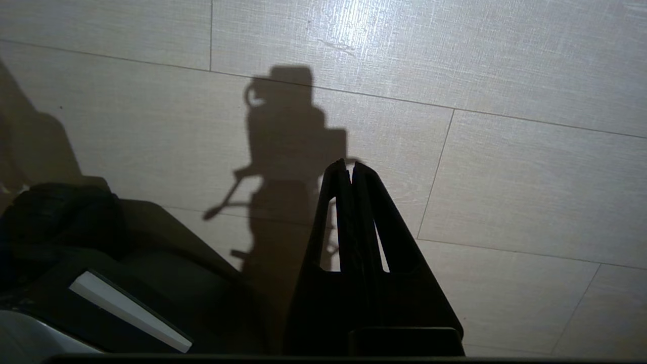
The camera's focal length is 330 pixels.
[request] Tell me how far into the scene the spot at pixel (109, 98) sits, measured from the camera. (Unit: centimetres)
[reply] 41.6 centimetres or so.
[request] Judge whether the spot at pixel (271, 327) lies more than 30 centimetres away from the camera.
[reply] yes
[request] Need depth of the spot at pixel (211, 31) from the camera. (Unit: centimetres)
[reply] Looks like 38.8 centimetres.
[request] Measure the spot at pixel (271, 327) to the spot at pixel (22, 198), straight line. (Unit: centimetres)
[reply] I get 39.0 centimetres.
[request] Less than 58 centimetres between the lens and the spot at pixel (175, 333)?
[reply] yes
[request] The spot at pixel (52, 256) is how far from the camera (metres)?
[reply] 0.287 metres or so.
